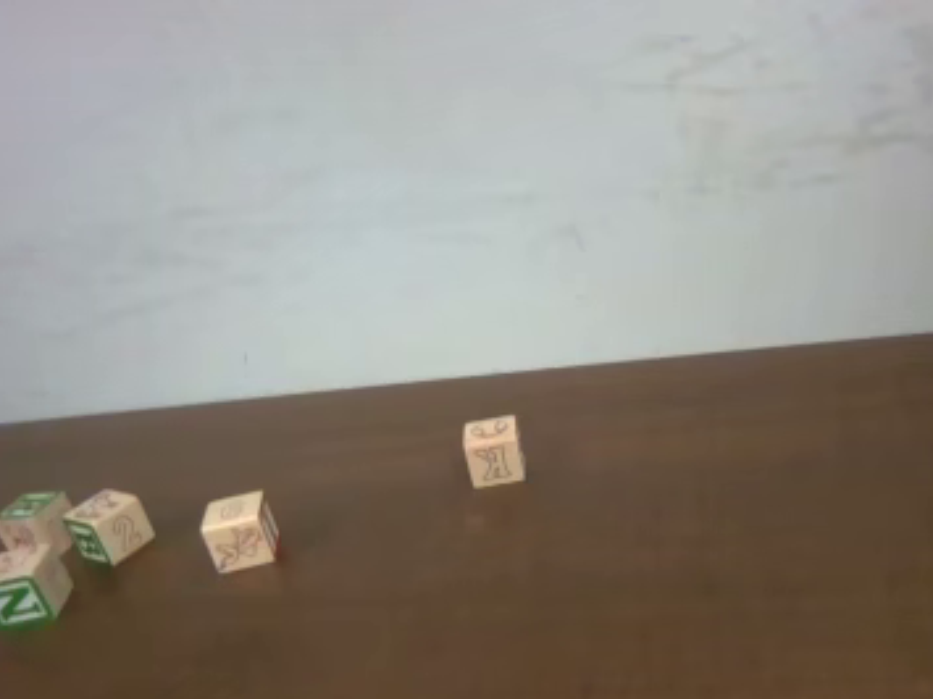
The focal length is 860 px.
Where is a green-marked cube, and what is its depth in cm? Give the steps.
Pixel: (24, 587)
Endpoints: (5, 553), (44, 625)
Size in the image = √((44 − 5)² + (625 − 553)²) = 82 px
Physical size ≈ 4.3 cm
Distance = focal length × physical size / size in the image = 860 × 4.3 / 82 = 45.1 cm
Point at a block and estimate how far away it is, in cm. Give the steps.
Pixel: (111, 526)
Endpoints: (77, 548), (141, 507)
Size in the image = √((141 − 77)² + (548 − 507)²) = 76 px
Physical size ≈ 4.1 cm
Distance = focal length × physical size / size in the image = 860 × 4.1 / 76 = 46.4 cm
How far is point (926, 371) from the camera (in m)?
0.546
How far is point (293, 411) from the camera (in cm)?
64.2
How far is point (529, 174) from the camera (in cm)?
56.9
